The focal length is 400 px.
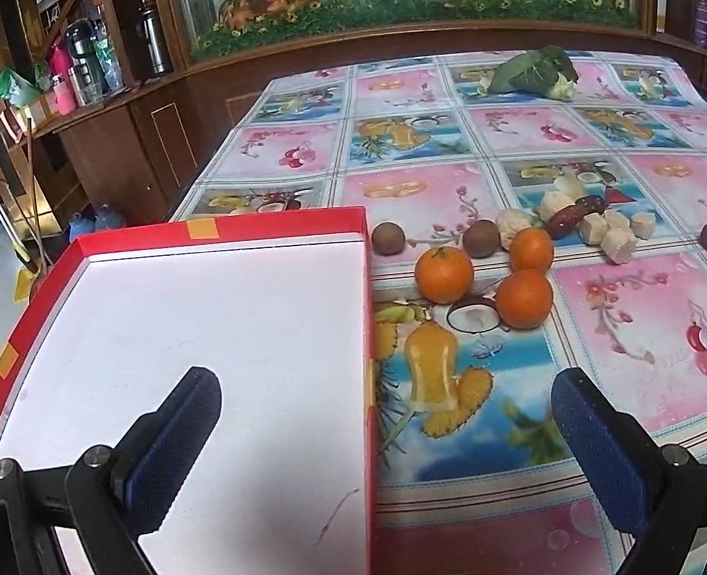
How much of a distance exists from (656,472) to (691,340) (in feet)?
0.600

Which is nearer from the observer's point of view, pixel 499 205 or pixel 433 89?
pixel 499 205

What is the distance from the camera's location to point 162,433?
0.079m

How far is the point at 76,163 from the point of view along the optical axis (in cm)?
132.2

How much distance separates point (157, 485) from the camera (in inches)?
2.83

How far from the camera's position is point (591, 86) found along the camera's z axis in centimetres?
47.4

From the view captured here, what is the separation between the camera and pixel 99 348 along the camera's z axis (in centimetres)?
23.1

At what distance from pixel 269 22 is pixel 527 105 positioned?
43.81 inches

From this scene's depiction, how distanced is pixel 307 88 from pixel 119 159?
1133mm

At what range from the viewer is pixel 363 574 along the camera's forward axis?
133 millimetres

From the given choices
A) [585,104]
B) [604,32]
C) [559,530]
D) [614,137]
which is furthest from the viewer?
[604,32]

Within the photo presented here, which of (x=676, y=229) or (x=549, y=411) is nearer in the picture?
(x=549, y=411)

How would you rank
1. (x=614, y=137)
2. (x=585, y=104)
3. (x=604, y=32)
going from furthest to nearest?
(x=604, y=32) > (x=585, y=104) > (x=614, y=137)

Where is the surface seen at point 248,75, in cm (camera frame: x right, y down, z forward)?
(-38.2, -73.0, 122.4)

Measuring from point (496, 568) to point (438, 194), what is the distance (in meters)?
0.275

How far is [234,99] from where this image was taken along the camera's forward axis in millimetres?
1295

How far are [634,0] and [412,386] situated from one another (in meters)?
1.662

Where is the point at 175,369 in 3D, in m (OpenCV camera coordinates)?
(-0.105, 0.049, 0.216)

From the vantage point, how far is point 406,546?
5.54 inches

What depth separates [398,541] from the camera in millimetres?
143

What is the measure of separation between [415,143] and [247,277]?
237 millimetres

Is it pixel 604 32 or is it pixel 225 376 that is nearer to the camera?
pixel 225 376

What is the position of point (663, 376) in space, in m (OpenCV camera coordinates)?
(0.166, 0.053, 0.164)
